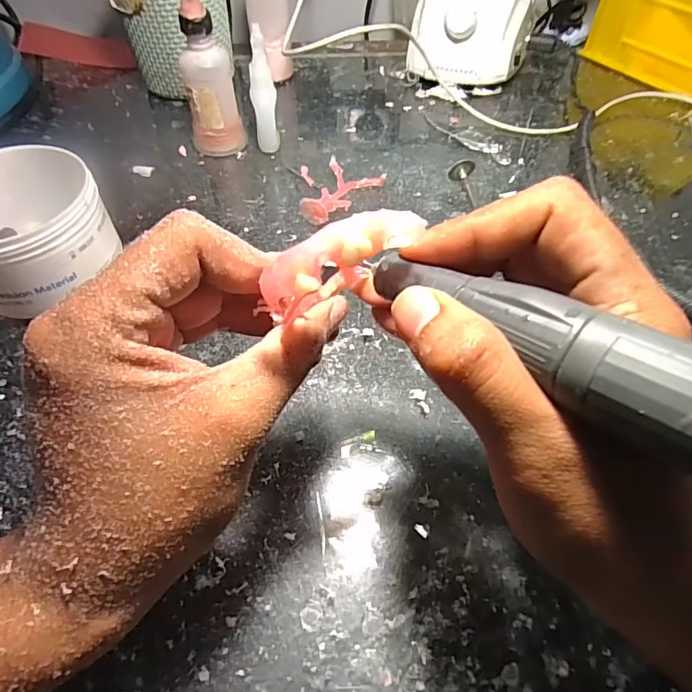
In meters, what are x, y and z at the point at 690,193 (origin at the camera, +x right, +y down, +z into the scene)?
(0.261, -0.115, 0.369)

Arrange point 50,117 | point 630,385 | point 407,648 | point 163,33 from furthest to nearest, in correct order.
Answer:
point 50,117 > point 163,33 > point 407,648 > point 630,385

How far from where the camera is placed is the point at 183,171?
39.0 centimetres

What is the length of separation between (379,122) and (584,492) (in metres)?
0.39

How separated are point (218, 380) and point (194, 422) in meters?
0.01

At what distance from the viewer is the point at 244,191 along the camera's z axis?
374 millimetres

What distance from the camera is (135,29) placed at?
1.340 ft

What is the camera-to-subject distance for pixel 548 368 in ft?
0.40

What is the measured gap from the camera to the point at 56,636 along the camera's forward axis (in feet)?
0.47

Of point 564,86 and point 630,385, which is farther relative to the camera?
point 564,86

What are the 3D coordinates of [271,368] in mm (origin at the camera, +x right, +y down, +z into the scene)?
(-24, 7, 158)

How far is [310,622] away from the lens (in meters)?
0.20

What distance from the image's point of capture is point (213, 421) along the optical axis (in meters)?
0.14

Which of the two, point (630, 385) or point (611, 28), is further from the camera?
point (611, 28)

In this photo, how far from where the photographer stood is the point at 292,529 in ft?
0.73

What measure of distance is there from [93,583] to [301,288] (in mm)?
105

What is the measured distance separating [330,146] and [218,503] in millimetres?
339

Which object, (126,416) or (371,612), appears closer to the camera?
(126,416)

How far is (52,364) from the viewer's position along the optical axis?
12.9cm

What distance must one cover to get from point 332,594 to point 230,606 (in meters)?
0.04

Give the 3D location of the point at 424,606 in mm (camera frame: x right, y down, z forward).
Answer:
(33, 109, 203)

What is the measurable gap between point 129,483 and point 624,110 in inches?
19.97

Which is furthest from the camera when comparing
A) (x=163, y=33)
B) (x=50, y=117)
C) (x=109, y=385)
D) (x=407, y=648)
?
(x=50, y=117)
